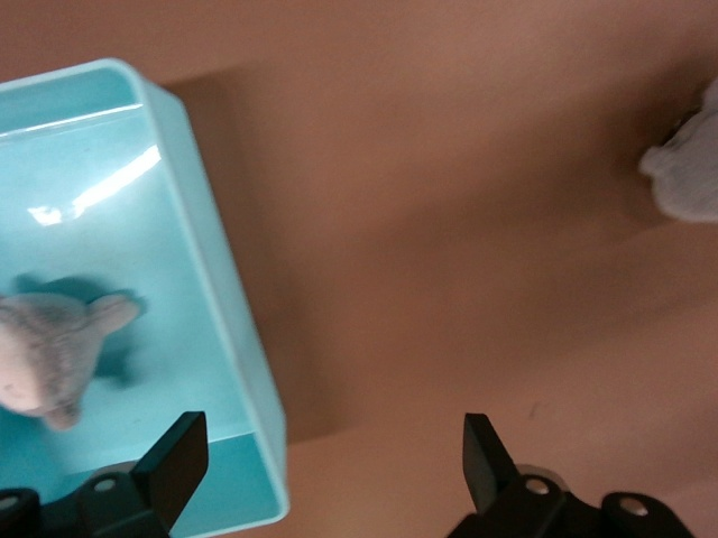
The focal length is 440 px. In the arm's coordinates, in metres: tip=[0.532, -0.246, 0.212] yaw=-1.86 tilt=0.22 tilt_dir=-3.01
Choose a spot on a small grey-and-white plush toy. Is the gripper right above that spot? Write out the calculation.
Small grey-and-white plush toy: at (53, 333)
Where the gripper would land: (326, 274)
Gap right in the image: about -0.196 m
Gap up in the image: about -0.017 m
Image right, in the arm's axes = (cos(yaw), sin(yaw)) = (cos(-1.86), sin(-1.86)) = (-0.285, -0.958)
Image up, in the arm's axes = (-sin(yaw), cos(yaw)) = (0.958, -0.285)
Move = gap right * image right + gap up * image up = -0.196 * (-0.285, -0.958) + (-0.017) * (0.958, -0.285) = (0.040, 0.193) m
New position = tip + move = (0.532, -0.246) + (0.040, 0.193) = (0.572, -0.053) m
Length of the move = sqrt(0.040^2 + 0.193^2) = 0.197 m
Lined up (within 0.02 m)? 0.197 >= 0.02, so no
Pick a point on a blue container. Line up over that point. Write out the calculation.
Blue container: at (108, 210)
Where the gripper would land: (326, 274)
Gap right in the image: about -0.168 m
Gap up in the image: about 0.062 m
Image right, in the arm's axes = (cos(yaw), sin(yaw)) = (cos(-1.86), sin(-1.86)) = (-0.285, -0.958)
Image up, in the arm's axes = (-sin(yaw), cos(yaw)) = (0.958, -0.285)
Move = gap right * image right + gap up * image up = -0.168 * (-0.285, -0.958) + 0.062 * (0.958, -0.285) = (0.107, 0.143) m
New position = tip + move = (0.532, -0.246) + (0.107, 0.143) = (0.639, -0.103) m
Length of the move = sqrt(0.107^2 + 0.143^2) = 0.179 m
Lined up to begin with (within 0.02 m)? 0.179 >= 0.02, so no
